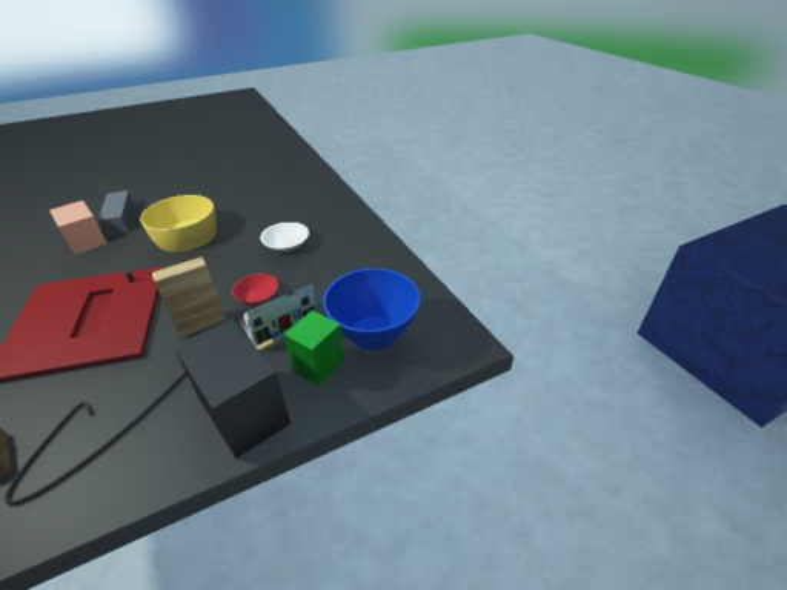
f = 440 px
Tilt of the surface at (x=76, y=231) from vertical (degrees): 1 degree
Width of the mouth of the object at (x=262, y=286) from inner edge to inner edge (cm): 6 cm
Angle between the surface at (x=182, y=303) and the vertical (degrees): 0 degrees
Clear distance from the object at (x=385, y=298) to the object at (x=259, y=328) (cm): 2 cm
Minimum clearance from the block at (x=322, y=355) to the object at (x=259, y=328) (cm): 4 cm
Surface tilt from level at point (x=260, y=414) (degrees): 90 degrees
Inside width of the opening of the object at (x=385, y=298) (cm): 11 cm
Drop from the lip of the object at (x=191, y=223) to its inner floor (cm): 5 cm
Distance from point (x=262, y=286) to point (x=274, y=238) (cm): 12 cm
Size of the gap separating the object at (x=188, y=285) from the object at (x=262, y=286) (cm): 2 cm
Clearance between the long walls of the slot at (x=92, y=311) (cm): 3 cm
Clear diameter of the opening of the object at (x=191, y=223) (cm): 11 cm
